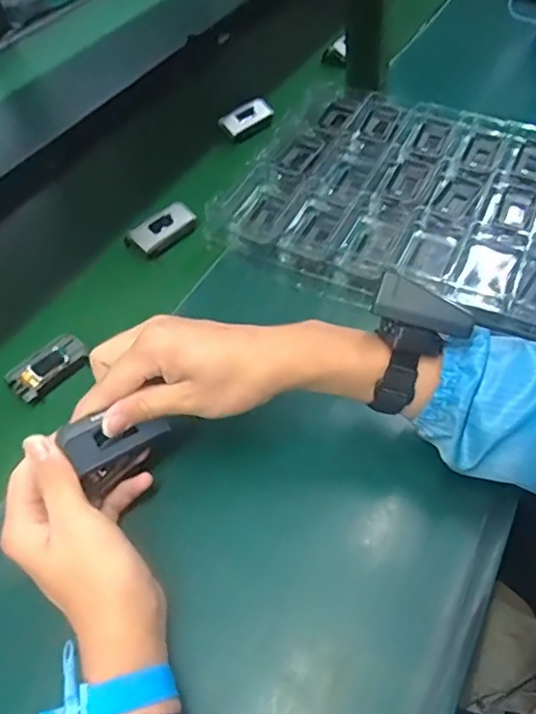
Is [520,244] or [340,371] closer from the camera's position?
[340,371]

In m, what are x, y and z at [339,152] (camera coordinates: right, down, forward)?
(0.086, -0.238, 0.668)

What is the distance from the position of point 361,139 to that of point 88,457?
48.0 cm

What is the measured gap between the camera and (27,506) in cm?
36.2

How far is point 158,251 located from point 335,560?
1.225ft

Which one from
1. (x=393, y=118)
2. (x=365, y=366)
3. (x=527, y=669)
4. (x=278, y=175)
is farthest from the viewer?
(x=527, y=669)

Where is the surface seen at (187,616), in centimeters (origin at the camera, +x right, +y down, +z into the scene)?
(-5.7, 18.8, 40.2)

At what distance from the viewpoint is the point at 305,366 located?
386 millimetres

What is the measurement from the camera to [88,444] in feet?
1.300

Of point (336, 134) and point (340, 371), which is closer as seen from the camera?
point (340, 371)

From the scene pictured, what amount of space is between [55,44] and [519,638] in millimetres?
1377

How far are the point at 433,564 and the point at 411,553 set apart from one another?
0.019 meters

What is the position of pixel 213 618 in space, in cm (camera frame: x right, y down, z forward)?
(-3.9, 19.3, 40.6)

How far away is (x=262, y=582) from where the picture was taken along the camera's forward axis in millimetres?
433

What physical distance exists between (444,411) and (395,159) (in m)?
0.371

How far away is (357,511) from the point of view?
1.551 feet

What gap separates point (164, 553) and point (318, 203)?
0.399 meters

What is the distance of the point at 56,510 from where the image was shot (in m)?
0.344

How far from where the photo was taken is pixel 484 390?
0.377 m

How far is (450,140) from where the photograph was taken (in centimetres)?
67.1

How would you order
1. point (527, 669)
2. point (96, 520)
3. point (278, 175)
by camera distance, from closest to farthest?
1. point (96, 520)
2. point (278, 175)
3. point (527, 669)

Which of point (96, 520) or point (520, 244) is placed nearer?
point (96, 520)

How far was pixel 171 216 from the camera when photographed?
63.9 centimetres
